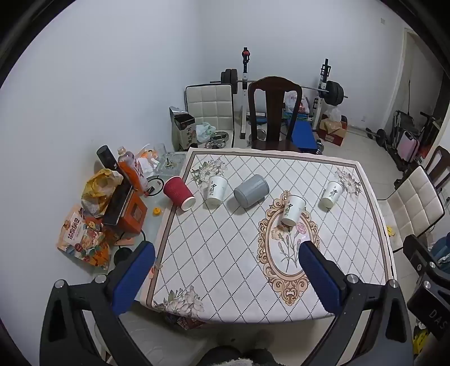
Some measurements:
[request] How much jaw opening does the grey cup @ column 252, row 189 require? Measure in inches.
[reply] 3.1 in
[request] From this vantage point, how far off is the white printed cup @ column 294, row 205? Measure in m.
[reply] 0.539 m
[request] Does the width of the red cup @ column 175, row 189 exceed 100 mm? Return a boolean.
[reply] false
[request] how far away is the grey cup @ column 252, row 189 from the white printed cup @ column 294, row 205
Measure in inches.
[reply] 5.9 in
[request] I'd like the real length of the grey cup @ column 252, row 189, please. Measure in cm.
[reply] 12.0 cm
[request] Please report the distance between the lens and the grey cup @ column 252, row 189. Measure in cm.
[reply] 57.2 cm
